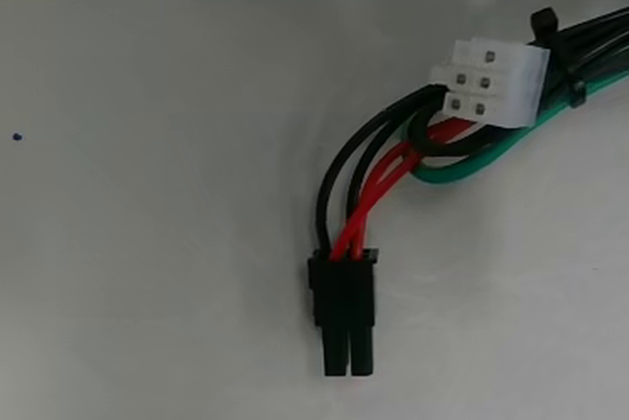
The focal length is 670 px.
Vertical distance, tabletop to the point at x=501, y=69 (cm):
3.5
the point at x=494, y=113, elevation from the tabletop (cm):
3.4
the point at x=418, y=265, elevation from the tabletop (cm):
0.0
